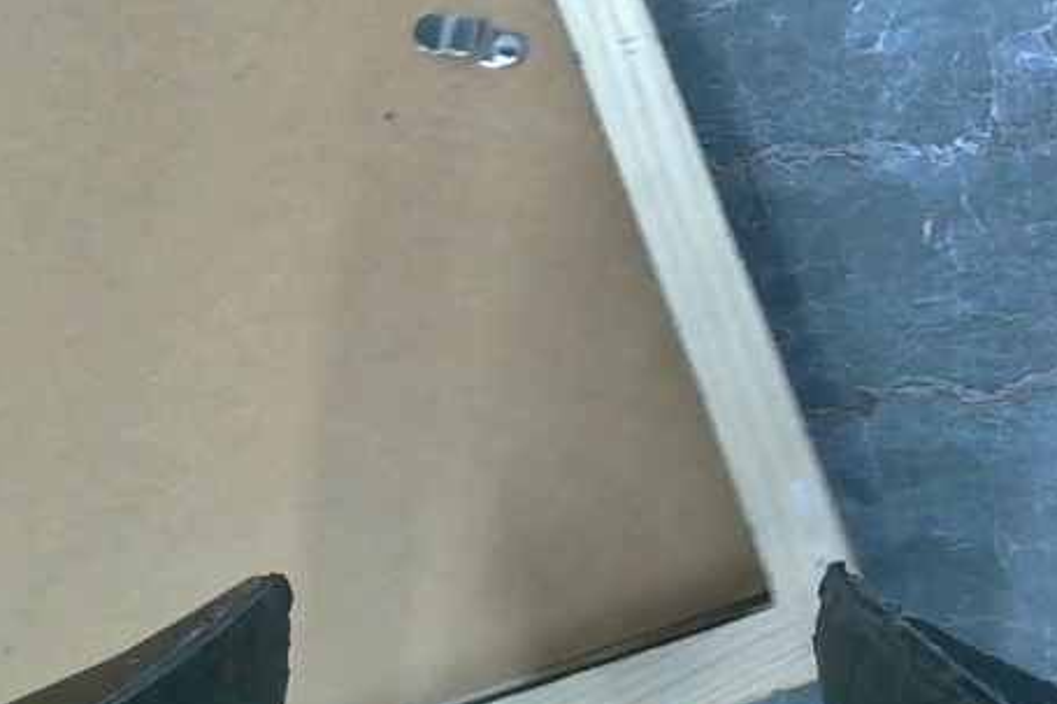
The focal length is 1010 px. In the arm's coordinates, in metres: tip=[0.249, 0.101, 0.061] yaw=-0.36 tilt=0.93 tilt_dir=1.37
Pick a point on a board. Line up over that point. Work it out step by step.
Board: pixel (126, 291)
Where the gripper would land: (604, 574)
Offset right in the picture ≈ -0.102 m
Offset up in the picture ≈ 0.058 m
Picture right, in the arm's axes = (cos(yaw), sin(yaw)) = (cos(-0.36), sin(-0.36)) = (0.936, -0.352)
Picture up, in the arm's axes = (-sin(yaw), cos(yaw)) = (0.352, 0.936)
Move = offset right · picture right + offset up · picture up = -0.102 · (0.936, -0.352) + 0.058 · (0.352, 0.936) = (-0.075, 0.090) m
Target = tip + move = (0.249, 0.101) + (-0.075, 0.090) = (0.174, 0.191) m
Length of the move = √((-0.075)² + 0.090²) = 0.117 m
Already lined up (within 0.02 m)? 0.117 ≥ 0.02, so no
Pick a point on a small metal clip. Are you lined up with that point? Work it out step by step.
Small metal clip: pixel (454, 36)
Where the gripper would land: (604, 574)
Offset right in the picture ≈ -0.029 m
Offset up in the picture ≈ 0.106 m
Picture right, in the arm's axes = (cos(yaw), sin(yaw)) = (cos(-0.36), sin(-0.36)) = (0.936, -0.352)
Picture up, in the arm's axes = (-sin(yaw), cos(yaw)) = (0.352, 0.936)
Move = offset right · picture right + offset up · picture up = -0.029 · (0.936, -0.352) + 0.106 · (0.352, 0.936) = (0.010, 0.109) m
Target = tip + move = (0.249, 0.101) + (0.010, 0.109) = (0.259, 0.210) m
Length of the move = √(0.010² + 0.109²) = 0.109 m
Lined up (within 0.02 m)? 0.109 ≥ 0.02, so no
